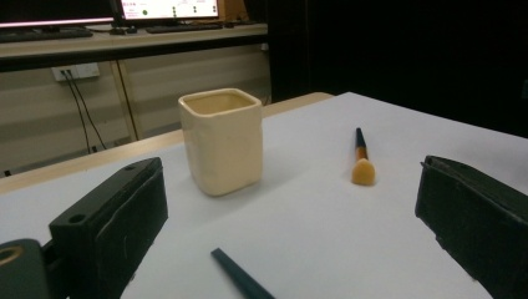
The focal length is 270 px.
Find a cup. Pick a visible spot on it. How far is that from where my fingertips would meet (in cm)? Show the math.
Where the fingertips would meet: pixel (287, 167), depth: about 11.4 cm
Cup: pixel (221, 140), depth: about 29.1 cm
Ahead = object depth - fingertip depth = 29.1 - 11.4 = 17.7 cm
Right of the fingertips: about -5.6 cm
Down from the fingertips: about -1.8 cm
Straight-line distance = sqrt(ahead^2 + right^2 + down^2) = sqrt(17.7^2 + (-5.6)^2 + (-1.8)^2) = 18.7 cm
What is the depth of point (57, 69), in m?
1.138
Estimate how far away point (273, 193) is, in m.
0.337
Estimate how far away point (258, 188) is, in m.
0.346
